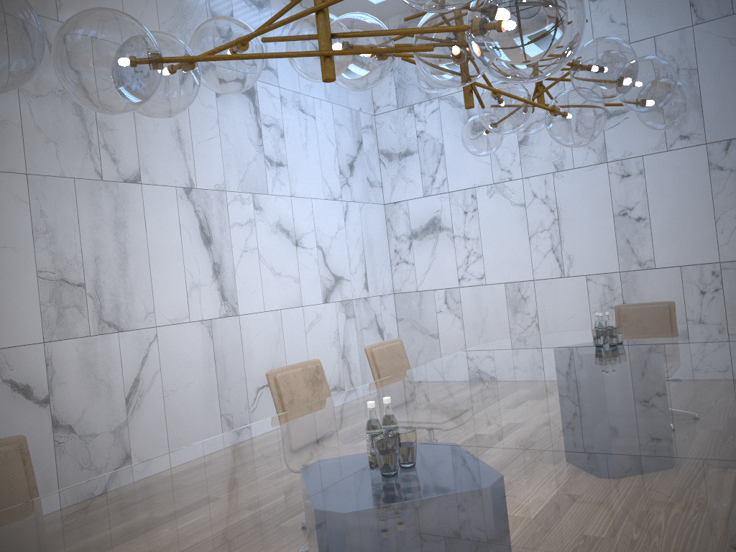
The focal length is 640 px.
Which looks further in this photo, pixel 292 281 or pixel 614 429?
pixel 292 281

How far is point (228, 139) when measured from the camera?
6469mm

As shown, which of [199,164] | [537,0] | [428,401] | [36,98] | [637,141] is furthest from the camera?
[637,141]

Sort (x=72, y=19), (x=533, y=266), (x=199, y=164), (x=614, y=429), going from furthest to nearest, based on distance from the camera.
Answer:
(x=533, y=266) → (x=199, y=164) → (x=614, y=429) → (x=72, y=19)

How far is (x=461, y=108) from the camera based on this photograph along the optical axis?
8.17 m

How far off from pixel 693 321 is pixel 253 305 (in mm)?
4670

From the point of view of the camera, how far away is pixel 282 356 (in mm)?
6834

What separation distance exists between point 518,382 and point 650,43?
5.28m

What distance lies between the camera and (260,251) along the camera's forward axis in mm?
6706

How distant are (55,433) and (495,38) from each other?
4.47 m

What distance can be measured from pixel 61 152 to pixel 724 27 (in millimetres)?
6438

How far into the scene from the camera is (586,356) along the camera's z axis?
155 inches

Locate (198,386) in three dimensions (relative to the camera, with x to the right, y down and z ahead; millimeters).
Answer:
(-1558, 1011, 5841)

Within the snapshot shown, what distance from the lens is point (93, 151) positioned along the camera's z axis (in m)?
5.18

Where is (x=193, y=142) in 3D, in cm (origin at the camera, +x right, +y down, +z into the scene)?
(-166, -127, 608)

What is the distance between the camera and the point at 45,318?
4.71 m

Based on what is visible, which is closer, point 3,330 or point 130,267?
point 3,330

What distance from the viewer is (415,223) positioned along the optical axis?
28.3ft

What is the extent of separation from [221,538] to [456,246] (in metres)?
6.98

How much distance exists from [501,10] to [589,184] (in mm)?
6313

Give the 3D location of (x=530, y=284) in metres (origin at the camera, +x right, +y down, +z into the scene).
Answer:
(1.98, 0.10, 7.78)

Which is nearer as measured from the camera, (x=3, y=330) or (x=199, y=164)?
(x=3, y=330)

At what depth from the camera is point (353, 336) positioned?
7950mm
